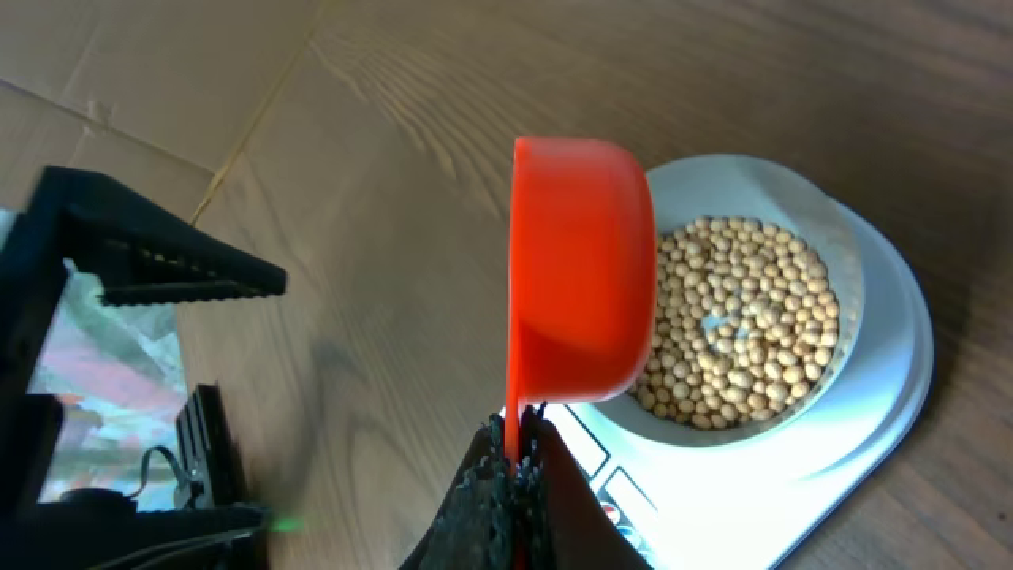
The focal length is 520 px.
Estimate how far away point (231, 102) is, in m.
0.787
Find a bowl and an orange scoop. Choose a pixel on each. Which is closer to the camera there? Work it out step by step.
Bowl: at (716, 184), depth: about 22.0 cm
Orange scoop: at (581, 216), depth: about 9.8 cm
Compare the depths: 9.8 < 22.0
Closer to the camera: orange scoop
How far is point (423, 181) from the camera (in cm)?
48.0
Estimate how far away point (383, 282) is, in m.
0.471
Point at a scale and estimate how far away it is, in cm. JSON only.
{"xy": [716, 507], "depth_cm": 22.7}
